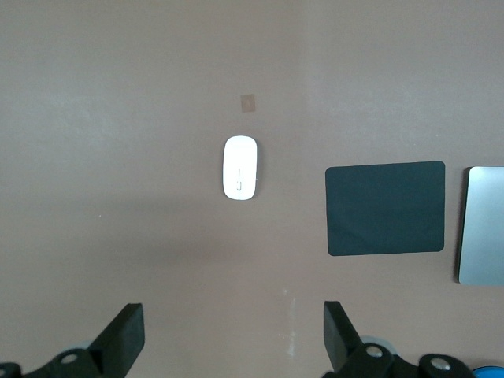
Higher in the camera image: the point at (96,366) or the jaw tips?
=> The jaw tips
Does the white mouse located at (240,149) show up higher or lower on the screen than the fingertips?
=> Higher
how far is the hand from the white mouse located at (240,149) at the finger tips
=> About 397 mm
